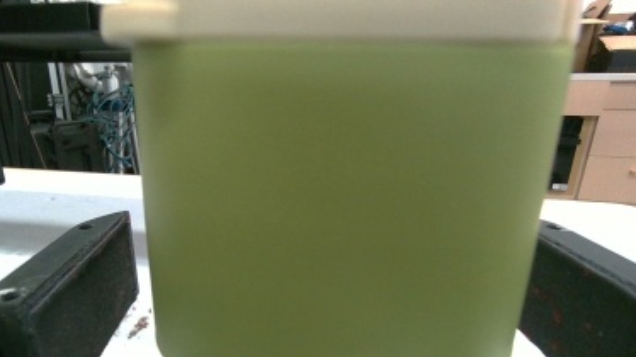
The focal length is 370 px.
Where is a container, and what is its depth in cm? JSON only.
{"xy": [340, 211], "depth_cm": 4.0}
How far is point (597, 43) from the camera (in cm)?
225.9
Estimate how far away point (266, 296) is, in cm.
4.4
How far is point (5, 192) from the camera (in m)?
0.40
